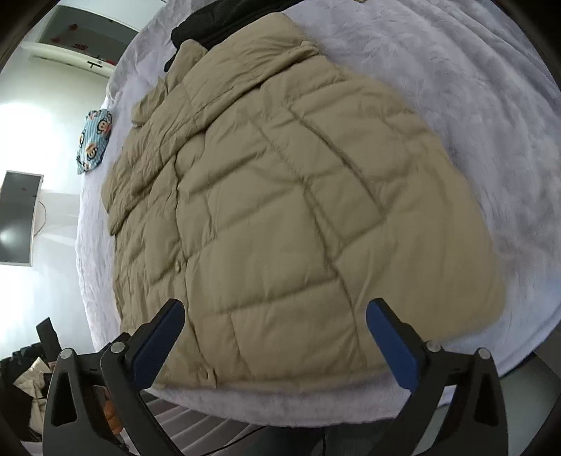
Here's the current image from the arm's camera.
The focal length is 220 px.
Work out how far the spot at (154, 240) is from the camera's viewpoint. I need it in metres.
0.269 metres
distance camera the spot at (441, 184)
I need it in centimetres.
13.6 centimetres
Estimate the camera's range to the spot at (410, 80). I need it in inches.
6.1 inches
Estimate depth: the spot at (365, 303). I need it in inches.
5.6 inches
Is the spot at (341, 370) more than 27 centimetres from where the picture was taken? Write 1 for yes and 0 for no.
0
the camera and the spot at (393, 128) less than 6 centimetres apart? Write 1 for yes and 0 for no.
0
